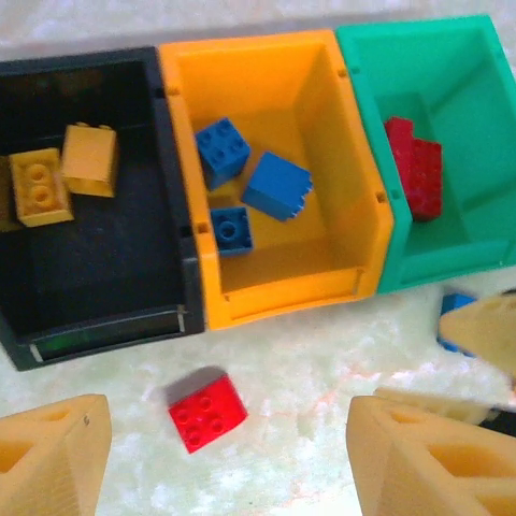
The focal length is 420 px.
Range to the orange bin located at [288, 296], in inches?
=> Approx. 11 inches
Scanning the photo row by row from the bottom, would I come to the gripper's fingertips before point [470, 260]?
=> Yes
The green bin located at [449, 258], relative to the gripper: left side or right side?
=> Right
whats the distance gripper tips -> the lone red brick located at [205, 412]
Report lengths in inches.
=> Approx. 8 inches
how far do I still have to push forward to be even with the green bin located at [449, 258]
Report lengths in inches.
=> Approx. 8 inches
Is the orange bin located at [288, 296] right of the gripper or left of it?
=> Right
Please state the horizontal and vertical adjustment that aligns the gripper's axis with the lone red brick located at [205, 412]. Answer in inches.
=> 1 inch to the left, then 6 inches down
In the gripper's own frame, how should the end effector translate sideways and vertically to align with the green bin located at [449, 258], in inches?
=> 6 inches right; 3 inches down
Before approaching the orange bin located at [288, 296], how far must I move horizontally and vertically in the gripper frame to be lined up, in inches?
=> 2 inches right; 3 inches down
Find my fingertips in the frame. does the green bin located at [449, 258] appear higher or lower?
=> Higher
